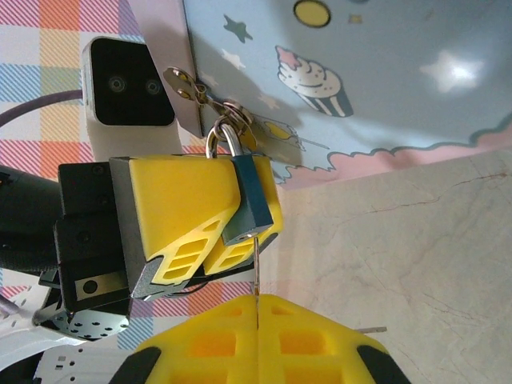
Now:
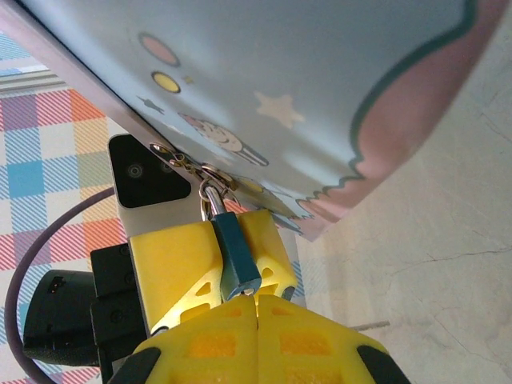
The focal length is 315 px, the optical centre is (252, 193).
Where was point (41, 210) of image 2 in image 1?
out of view
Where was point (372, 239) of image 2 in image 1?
[327, 193]
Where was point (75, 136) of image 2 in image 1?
[41, 45]
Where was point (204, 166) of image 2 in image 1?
moved
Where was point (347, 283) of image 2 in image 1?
[296, 234]
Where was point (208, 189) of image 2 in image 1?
moved
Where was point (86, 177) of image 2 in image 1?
[48, 92]
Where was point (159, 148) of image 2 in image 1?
moved
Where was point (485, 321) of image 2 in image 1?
[403, 261]
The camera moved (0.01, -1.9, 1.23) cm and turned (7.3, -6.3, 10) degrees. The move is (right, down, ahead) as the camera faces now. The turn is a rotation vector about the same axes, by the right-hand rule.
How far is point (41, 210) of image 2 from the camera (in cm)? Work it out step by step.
Match in image 1: out of view, so can't triangulate
Estimated depth: about 77.9 cm
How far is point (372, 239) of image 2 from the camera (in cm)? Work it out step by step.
Match in image 1: (327, 193)
Lens distortion: small
With the camera's turn undone = (327, 193) rotated by (-7.3, 6.3, -10) degrees = (368, 217)
Shift in y = 217 - 239 = -22 px
Pixels from centre = 217 - 193 = 24 px
Depth = (focal length * move down - pixels from centre * move ahead) / shift = (315 * (-1.9) - 24 * 1.23) / (-22) = (-598.5 - 29.52) / (-22) = -628.02 / (-22) = 28.5 cm
